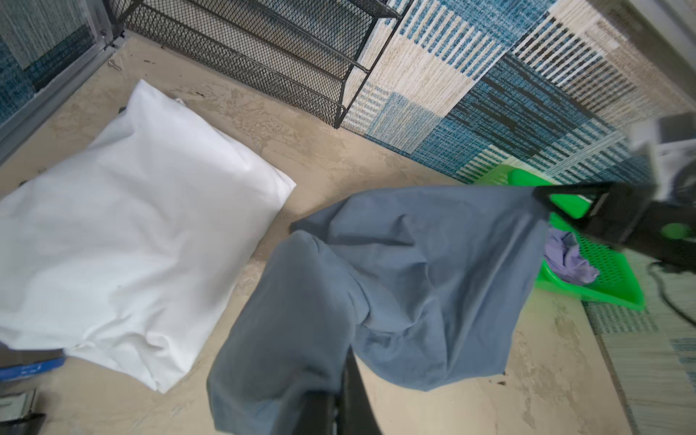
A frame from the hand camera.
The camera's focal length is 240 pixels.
The white pillow @ (131, 226) has a depth from the camera of 24.3 cm.
The spot at (60, 348) lies at a distance from the spot at (88, 168) of about 15.8 cm.
Along the optical axis, the spot at (495, 265) is offset behind the spot at (143, 270) by 10.3 cm.
The distance from the camera to the spot at (446, 346) is 34.4 cm.
The spot at (507, 56) lies at a distance from the white pillow @ (131, 226) of about 59.5 cm.
Seen from the camera, the spot at (60, 348) lies at a depth of 21.8 cm.
Of the spot at (507, 56) and the spot at (88, 168), the more remote from the camera is the spot at (507, 56).
